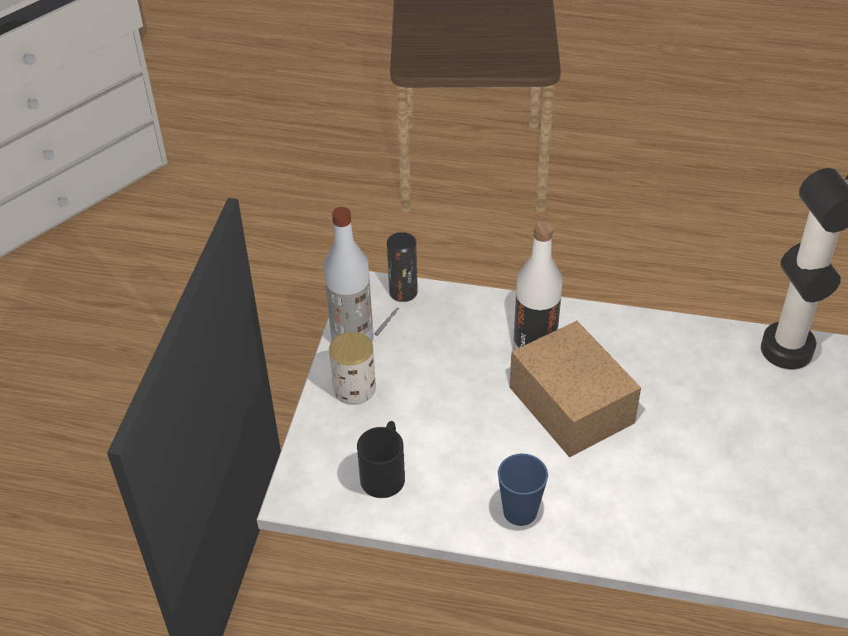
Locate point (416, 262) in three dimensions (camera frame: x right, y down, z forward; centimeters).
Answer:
(-1.4, -9.9, 220.7)

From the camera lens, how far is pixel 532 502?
186.6 cm

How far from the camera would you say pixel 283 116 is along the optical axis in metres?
3.774

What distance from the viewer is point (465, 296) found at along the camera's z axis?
226.6 centimetres

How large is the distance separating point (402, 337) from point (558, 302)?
0.312m

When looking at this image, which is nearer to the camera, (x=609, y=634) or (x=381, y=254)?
(x=609, y=634)

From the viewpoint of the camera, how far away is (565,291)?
127.52 inches

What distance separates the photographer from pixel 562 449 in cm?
202.0

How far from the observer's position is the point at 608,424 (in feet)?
6.588

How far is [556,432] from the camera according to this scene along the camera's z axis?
2.017 meters

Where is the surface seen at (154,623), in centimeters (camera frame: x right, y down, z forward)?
(-57.1, 64.6, 258.9)

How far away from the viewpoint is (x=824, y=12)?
161.83 inches

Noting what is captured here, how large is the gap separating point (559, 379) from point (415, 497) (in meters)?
0.303

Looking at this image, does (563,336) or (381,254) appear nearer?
(563,336)

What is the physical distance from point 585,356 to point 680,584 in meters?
0.405

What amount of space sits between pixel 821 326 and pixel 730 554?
1.413m

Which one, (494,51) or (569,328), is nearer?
(569,328)

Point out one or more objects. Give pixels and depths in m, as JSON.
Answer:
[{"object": "box", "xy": [574, 387], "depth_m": 1.989}, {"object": "can", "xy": [353, 368], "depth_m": 2.022}]
